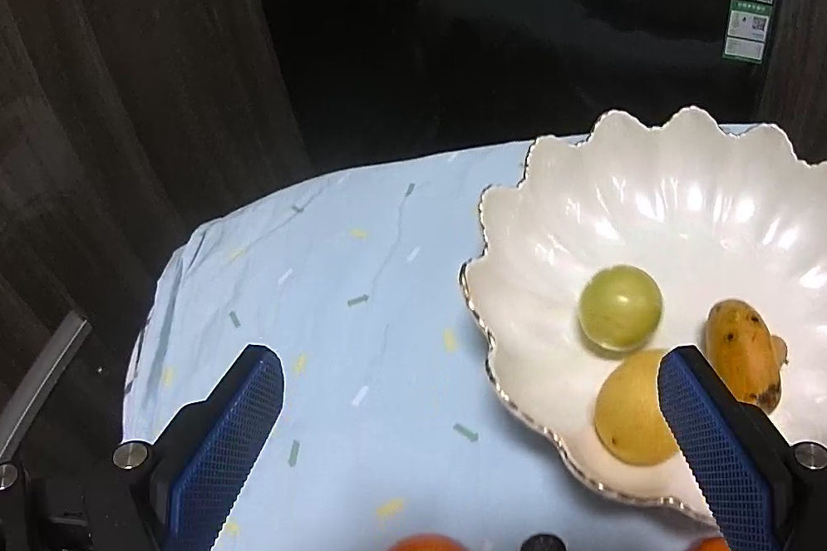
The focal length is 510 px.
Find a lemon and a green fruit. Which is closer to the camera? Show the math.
Lemon: pixel (631, 415), depth ~ 20.8 cm
Green fruit: pixel (620, 309), depth ~ 25.5 cm
Comparison: 20.8 < 25.5
Answer: lemon
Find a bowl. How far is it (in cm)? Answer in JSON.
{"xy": [793, 220], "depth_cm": 31.3}
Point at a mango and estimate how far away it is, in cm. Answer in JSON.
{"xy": [743, 353], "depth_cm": 22.2}
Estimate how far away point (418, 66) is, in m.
0.577
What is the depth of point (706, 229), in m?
0.339
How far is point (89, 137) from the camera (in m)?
0.406
